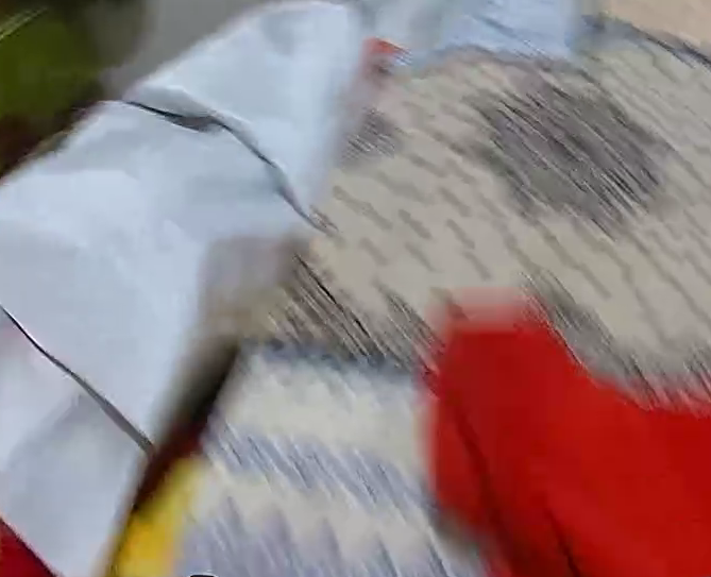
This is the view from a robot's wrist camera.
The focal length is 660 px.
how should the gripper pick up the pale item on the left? pinch a fold, lift slowly
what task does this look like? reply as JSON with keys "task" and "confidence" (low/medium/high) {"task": "handling or sorting clothes or cloth items", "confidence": "medium"}
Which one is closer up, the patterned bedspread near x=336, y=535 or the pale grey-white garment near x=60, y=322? patterned bedspread
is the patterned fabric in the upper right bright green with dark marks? No, it's beige or cream with dark grey marks.
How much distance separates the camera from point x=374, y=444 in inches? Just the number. 9.1
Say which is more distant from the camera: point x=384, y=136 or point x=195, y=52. point x=195, y=52
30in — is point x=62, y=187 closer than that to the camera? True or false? true
